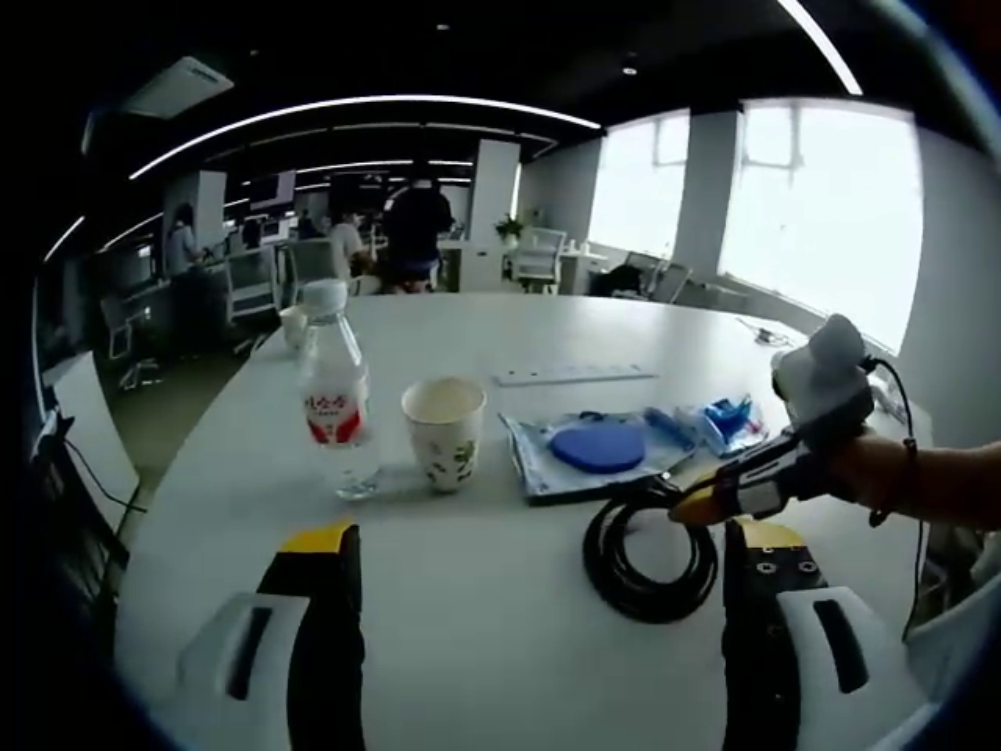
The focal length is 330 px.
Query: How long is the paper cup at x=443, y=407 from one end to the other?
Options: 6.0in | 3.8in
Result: 3.8in
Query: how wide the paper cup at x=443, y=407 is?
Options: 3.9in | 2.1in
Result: 2.1in
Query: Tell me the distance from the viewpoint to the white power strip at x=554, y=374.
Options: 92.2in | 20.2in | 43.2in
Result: 20.2in
